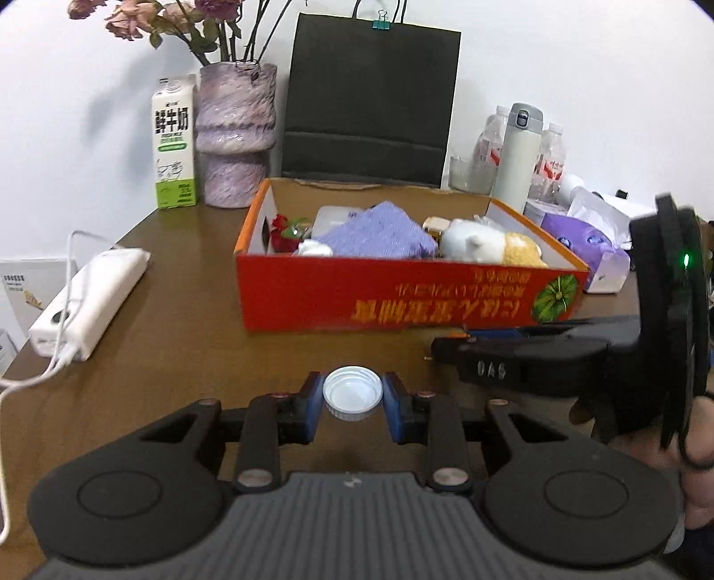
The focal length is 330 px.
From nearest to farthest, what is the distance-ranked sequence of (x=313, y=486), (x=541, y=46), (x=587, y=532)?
(x=587, y=532)
(x=313, y=486)
(x=541, y=46)

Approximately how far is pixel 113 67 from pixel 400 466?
78.9 cm

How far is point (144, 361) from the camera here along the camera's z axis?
8.44 inches

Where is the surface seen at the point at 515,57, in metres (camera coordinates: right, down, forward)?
(0.312, -0.471, 0.467)

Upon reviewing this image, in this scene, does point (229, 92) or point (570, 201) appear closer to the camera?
point (229, 92)

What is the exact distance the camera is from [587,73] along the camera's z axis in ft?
1.537

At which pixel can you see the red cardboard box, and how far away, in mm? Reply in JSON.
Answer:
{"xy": [402, 295], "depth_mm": 251}

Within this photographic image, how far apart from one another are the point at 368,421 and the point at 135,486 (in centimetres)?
16.4

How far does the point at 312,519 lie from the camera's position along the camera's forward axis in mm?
48

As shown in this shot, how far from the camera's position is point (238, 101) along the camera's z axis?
399mm

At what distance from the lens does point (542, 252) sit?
1.128ft

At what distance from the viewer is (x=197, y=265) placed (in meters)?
0.340

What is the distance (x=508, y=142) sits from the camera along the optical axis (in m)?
0.465

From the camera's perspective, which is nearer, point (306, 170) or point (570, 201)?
point (306, 170)

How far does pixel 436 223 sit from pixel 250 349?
276mm

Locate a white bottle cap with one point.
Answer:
[353,400]

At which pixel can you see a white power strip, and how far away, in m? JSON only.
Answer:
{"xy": [89, 299], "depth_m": 0.220}

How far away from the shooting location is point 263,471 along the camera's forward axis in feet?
0.203

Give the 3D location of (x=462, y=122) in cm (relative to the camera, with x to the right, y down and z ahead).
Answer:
(20.3, -33.5, 54.9)

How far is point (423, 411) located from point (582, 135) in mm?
779
